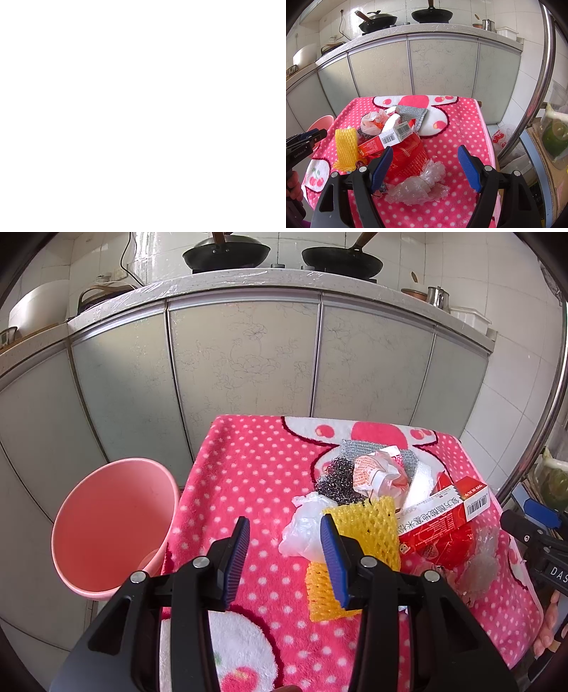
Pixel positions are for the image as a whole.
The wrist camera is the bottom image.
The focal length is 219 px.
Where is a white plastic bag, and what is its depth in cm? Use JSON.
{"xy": [302, 533], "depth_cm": 16.1}
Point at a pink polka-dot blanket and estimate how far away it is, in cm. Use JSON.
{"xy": [248, 473], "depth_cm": 26.9}
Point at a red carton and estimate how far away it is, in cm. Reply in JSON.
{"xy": [447, 514], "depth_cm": 14.6}
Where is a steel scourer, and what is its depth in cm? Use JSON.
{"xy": [333, 476], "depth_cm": 22.9}
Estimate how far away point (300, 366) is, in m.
0.539
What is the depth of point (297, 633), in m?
0.136
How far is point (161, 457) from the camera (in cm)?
67.1
